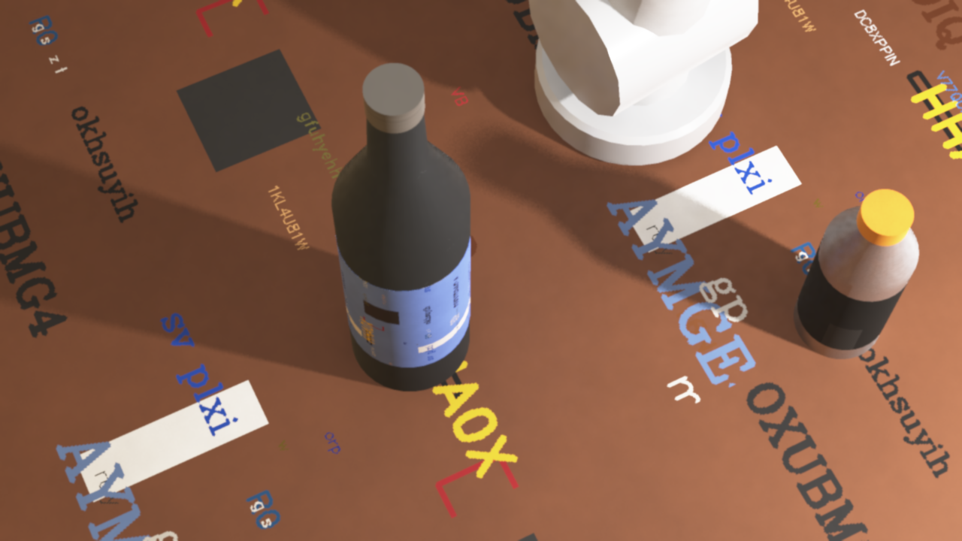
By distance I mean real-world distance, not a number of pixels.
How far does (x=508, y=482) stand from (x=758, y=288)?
211mm

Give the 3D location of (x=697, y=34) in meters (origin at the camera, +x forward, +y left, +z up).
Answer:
(1.084, -0.134, 0.146)

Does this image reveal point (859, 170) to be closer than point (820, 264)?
No

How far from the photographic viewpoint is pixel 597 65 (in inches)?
42.72

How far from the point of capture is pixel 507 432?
1091 mm

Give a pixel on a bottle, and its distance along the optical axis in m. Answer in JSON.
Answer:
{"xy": [857, 276], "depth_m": 1.018}

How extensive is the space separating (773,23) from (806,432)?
0.305m

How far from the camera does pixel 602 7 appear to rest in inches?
41.68

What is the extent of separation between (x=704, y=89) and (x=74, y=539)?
0.497 meters

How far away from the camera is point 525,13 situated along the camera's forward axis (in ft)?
4.025

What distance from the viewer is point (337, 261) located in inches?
44.93

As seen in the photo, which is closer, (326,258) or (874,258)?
(874,258)

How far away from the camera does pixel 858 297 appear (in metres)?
1.032

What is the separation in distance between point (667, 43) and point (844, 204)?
0.181 m

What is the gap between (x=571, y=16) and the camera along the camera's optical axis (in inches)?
42.53

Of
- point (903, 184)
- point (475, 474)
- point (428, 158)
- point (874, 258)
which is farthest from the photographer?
point (903, 184)

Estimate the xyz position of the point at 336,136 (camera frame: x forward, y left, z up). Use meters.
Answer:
(1.182, 0.098, 0.091)

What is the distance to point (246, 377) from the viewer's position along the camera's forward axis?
110.5cm
